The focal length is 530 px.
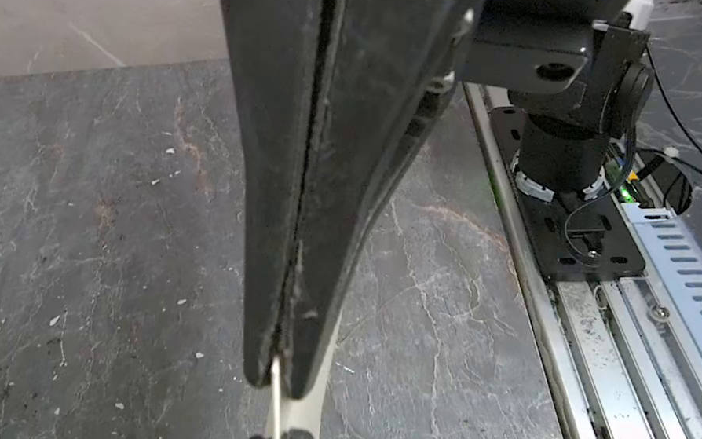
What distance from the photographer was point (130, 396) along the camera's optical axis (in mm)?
362

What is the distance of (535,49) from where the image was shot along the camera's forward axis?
0.119 meters

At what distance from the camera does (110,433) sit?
345 millimetres

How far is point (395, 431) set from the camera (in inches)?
13.64

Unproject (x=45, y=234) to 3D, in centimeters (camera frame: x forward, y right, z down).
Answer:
(47.1, -29.3, 1.3)

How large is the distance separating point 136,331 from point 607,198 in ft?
1.279

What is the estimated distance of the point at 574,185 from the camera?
452mm

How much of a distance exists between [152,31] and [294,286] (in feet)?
2.410

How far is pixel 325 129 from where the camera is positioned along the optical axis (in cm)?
7.6

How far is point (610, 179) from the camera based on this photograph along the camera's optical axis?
0.482 m

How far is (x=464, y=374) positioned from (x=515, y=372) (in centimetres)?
3.2

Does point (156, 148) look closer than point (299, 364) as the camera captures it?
No

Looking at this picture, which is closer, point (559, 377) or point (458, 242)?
point (559, 377)

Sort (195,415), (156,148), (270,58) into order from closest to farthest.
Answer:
(270,58), (195,415), (156,148)

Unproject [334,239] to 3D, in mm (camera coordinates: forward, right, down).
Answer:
(79, -3, 2)

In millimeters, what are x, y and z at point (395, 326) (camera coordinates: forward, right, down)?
(397, 29, 70)

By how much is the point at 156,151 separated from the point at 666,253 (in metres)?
0.466

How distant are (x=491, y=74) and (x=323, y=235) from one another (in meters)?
0.074

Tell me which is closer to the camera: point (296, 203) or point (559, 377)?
point (296, 203)

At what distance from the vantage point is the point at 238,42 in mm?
76

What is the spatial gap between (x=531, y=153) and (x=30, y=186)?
19.34 inches

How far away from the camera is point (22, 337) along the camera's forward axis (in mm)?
396

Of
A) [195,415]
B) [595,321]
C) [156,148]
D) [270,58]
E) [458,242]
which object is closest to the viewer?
[270,58]
